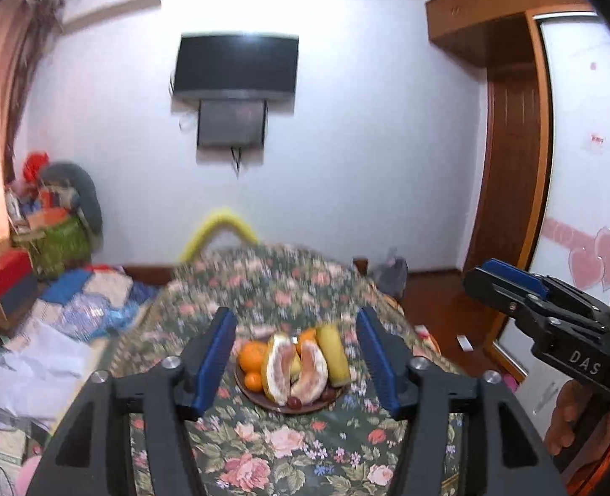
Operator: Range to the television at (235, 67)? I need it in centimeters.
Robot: 120.0 cm
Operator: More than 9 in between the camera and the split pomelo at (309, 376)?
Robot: Yes
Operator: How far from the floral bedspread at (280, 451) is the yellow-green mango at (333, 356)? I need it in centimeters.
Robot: 17.4 cm
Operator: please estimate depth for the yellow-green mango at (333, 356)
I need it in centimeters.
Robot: 38.7 cm
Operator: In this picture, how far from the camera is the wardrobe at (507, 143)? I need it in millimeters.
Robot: 1525 mm
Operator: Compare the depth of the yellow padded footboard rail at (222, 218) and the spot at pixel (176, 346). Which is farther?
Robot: The yellow padded footboard rail at (222, 218)
